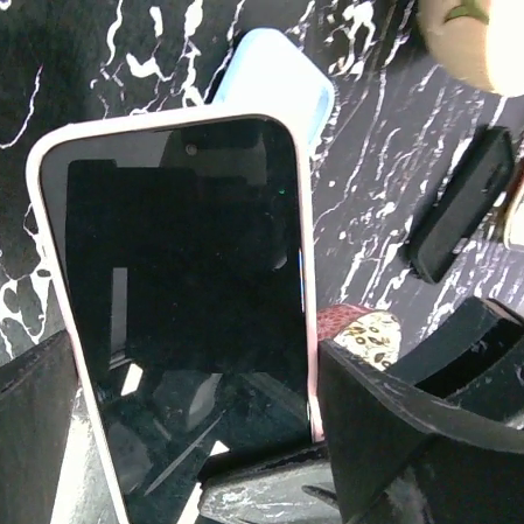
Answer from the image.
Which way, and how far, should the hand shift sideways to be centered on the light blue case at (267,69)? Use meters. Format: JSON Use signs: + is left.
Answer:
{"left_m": -0.034}
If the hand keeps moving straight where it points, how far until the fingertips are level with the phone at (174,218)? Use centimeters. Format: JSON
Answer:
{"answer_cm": 1.2}
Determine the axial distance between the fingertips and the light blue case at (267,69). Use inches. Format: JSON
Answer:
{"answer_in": 6.3}
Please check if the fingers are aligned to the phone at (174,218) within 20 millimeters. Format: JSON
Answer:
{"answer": false}
